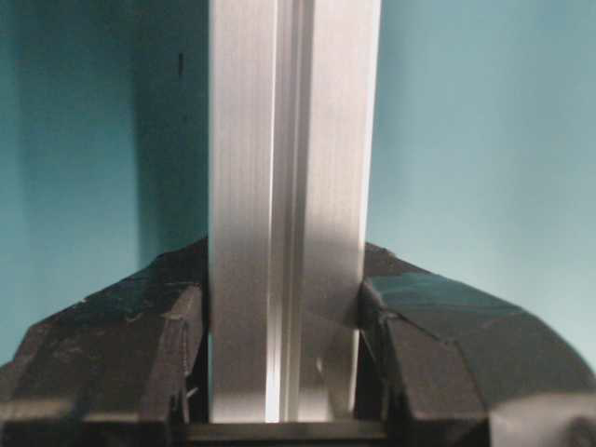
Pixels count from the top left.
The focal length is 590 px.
The real-world distance between pixel (x=584, y=191) and pixel (x=264, y=261) is approximately 117 millimeters.
The vector from pixel (x=310, y=204) to pixel (x=260, y=95) has a length of 22 millimeters.
The depth of pixel (x=175, y=70) is 164 millimeters.
Looking at pixel (x=260, y=95) and pixel (x=584, y=191), what sits nearer the lens is pixel (x=260, y=95).
With pixel (x=310, y=204) set to zero depth, pixel (x=488, y=202) sits at 71 millimeters.
A straight line from pixel (x=90, y=192) to pixel (x=175, y=70) would be 43 millimeters long.
